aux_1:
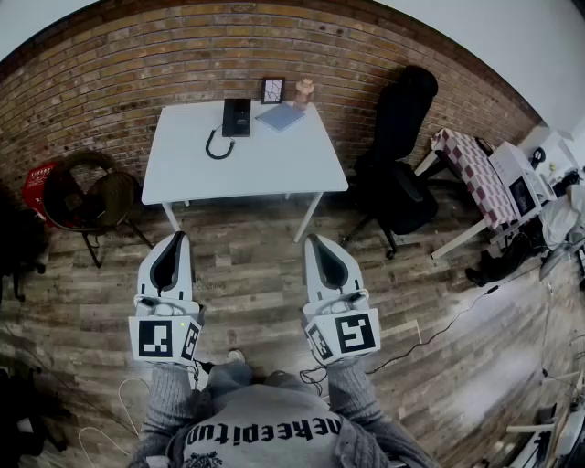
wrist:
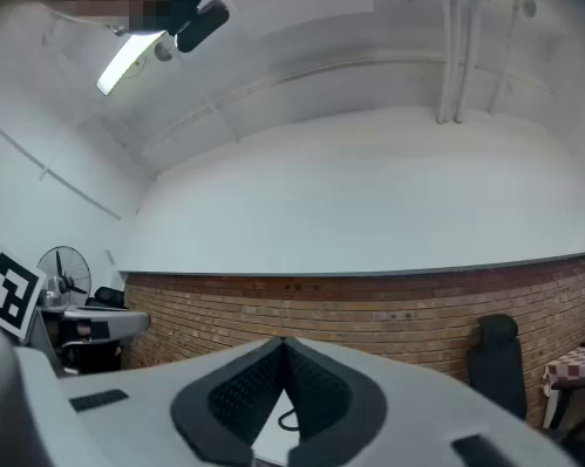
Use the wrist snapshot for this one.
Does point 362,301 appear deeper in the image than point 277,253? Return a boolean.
false

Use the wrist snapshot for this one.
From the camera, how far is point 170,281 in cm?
approximately 149.8 cm

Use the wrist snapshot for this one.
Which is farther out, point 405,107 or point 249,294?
point 405,107

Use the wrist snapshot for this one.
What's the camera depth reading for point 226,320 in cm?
approximately 112.0 cm

